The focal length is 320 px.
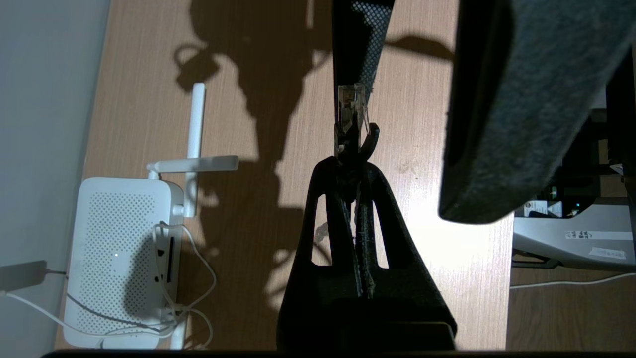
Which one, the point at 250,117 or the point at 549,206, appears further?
the point at 549,206

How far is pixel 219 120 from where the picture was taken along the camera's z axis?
421mm

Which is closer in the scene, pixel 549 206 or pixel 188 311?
pixel 188 311

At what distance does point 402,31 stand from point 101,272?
0.470 metres

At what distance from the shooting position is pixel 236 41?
431 millimetres

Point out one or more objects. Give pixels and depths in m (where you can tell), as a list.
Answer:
- ethernet cable [353,106]
- router [117,258]: 0.380 m

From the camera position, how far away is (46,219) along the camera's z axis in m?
0.379

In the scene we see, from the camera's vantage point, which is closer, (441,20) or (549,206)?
(441,20)

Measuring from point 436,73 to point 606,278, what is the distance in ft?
3.456

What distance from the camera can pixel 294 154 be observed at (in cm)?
40.6

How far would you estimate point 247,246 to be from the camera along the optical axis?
0.400 metres

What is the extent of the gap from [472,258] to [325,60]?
0.300 metres

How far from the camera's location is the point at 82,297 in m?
0.377

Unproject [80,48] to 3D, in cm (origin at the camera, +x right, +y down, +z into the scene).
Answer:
(-29.4, -16.8, 39.7)

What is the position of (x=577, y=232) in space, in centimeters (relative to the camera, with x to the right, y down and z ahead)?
(64.2, 11.8, 79.2)

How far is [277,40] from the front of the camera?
42.5cm

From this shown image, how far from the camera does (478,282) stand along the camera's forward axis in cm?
36.7

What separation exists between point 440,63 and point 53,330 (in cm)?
58.8
